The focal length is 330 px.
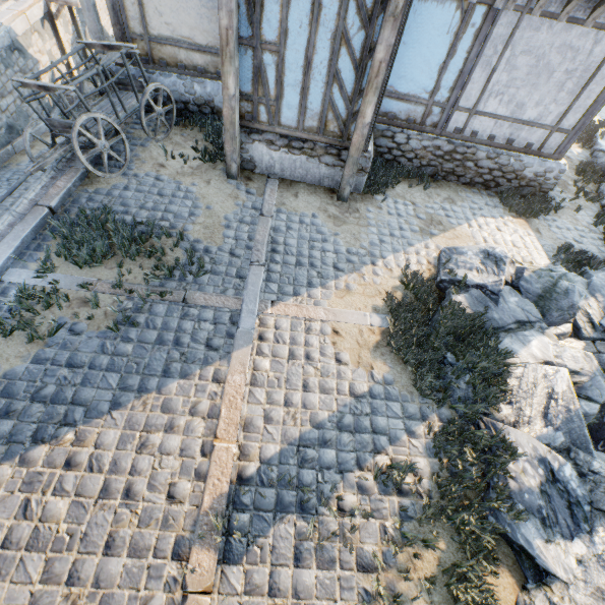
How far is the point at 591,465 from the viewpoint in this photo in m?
4.40

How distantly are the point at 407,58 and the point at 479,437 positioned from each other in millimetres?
7611

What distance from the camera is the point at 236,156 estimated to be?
7.14 m

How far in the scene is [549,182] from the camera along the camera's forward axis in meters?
8.57

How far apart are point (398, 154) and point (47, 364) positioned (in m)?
8.63

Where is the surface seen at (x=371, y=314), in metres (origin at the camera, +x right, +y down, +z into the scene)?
(1.21, 0.22, 5.73)

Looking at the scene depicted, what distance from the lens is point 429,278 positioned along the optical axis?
6.32m

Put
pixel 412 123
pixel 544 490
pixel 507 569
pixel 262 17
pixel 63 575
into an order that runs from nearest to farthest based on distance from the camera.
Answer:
pixel 63 575 → pixel 507 569 → pixel 544 490 → pixel 262 17 → pixel 412 123

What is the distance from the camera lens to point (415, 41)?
22.7 ft

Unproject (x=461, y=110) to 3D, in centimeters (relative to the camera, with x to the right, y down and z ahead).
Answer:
(371, -449, 774)

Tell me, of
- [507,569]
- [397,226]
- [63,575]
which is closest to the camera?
[63,575]

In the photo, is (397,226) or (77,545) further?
(397,226)

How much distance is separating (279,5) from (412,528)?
805cm

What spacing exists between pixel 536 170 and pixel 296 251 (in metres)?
6.78

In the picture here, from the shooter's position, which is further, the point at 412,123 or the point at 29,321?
the point at 412,123

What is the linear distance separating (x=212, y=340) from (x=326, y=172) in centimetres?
492

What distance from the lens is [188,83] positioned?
837 cm

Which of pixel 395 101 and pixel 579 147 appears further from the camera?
pixel 579 147

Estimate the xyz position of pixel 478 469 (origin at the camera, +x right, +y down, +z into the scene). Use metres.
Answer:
(2.27, 2.16, 4.18)

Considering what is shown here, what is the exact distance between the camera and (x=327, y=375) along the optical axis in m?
4.90

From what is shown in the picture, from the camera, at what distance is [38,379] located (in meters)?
4.27

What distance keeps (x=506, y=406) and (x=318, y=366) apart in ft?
9.39

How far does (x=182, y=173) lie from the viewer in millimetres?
7484
